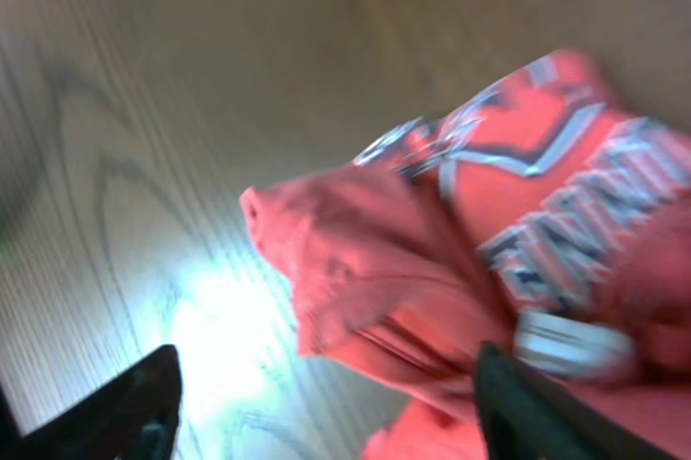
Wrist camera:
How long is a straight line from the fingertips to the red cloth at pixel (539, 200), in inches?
5.1 inches.
